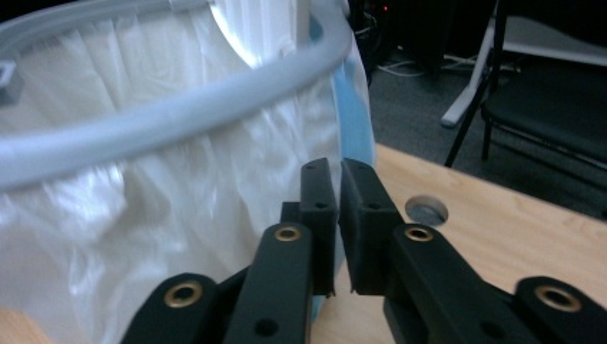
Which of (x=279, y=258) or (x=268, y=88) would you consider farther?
(x=268, y=88)

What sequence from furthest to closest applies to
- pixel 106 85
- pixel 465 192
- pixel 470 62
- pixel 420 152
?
pixel 470 62 → pixel 420 152 → pixel 465 192 → pixel 106 85

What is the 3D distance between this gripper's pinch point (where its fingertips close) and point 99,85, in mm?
208

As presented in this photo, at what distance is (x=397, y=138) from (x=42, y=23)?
134.7 cm

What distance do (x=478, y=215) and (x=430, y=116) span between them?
4.109 ft

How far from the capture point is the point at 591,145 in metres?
0.67

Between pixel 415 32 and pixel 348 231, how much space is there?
1817 mm

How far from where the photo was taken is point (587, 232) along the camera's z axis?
0.34 meters

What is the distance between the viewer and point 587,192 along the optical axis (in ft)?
3.54

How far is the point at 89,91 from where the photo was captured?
0.23 metres

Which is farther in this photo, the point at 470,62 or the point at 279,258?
the point at 470,62

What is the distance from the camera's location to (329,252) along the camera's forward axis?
0.08 metres

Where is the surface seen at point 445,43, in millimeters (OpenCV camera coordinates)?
(638, -571, 1381)

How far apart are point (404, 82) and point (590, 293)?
5.345 feet

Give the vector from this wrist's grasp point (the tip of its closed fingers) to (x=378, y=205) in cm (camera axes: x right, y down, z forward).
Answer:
(1.0, 0.2, -3.4)

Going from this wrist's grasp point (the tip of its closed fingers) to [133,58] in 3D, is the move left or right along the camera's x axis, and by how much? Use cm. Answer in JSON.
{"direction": "left", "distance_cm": 13.8}

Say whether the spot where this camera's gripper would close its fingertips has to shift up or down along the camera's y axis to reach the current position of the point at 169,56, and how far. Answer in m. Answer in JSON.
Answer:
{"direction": "up", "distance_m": 0.096}

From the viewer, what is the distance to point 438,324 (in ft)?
0.17

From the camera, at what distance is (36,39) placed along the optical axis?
0.656 feet

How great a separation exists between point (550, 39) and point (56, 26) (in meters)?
1.74

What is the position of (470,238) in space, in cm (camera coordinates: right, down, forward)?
(18.5, 7.4, 34.2)

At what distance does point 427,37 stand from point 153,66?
5.184 feet

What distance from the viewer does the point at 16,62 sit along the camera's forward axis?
19.2 cm

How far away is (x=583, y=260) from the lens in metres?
0.31

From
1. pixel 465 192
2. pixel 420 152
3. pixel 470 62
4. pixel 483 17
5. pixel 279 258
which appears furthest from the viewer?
pixel 470 62

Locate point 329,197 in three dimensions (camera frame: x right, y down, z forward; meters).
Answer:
(0.007, 0.007, 0.084)

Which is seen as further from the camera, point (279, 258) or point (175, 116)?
point (175, 116)
